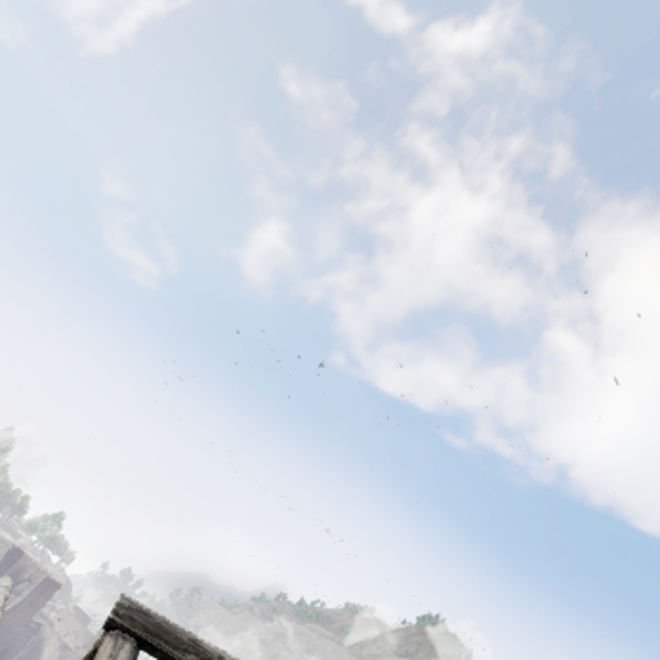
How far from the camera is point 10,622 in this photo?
215ft

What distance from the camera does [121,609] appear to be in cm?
854

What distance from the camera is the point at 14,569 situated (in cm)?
7072

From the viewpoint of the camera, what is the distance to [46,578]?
66.8 m
